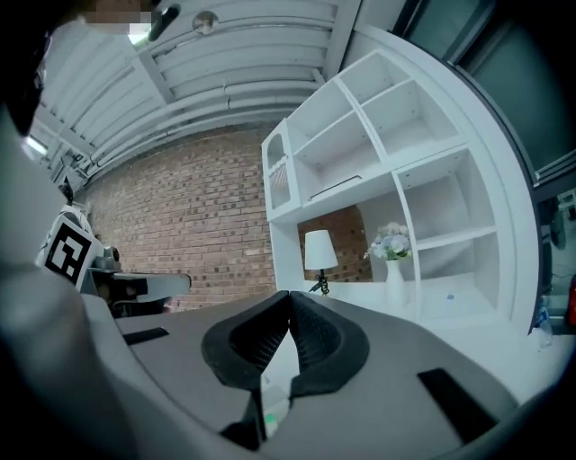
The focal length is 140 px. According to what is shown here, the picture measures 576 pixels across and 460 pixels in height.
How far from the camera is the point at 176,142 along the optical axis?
1.233m

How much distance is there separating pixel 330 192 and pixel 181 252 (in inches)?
50.01

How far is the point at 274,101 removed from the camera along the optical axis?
42.28 inches

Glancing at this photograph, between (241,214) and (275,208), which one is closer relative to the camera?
(275,208)

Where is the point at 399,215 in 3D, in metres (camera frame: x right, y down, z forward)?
(0.766, -0.083, 0.803)

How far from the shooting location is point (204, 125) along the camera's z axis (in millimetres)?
1202

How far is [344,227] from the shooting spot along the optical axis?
1.149 metres

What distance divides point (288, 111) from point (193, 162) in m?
1.163

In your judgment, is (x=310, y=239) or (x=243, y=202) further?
(x=243, y=202)

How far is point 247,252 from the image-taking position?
106.1 cm

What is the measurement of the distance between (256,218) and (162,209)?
39.01 inches

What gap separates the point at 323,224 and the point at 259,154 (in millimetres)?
902

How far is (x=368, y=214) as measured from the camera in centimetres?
109.3

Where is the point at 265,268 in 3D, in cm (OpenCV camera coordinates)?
(-18.2, 32.6, 104.7)

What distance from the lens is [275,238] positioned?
2.828 ft

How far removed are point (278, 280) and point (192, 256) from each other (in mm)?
800

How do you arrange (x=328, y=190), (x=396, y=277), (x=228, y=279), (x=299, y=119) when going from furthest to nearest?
1. (x=228, y=279)
2. (x=299, y=119)
3. (x=328, y=190)
4. (x=396, y=277)

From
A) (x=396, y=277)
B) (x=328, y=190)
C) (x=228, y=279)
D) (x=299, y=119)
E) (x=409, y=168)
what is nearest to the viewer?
(x=409, y=168)

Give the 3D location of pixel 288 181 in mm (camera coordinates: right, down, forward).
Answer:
(-3, -245, 722)

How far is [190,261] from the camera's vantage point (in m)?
1.010

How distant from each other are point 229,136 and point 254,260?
1.336 metres

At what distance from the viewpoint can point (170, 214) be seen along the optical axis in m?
1.070
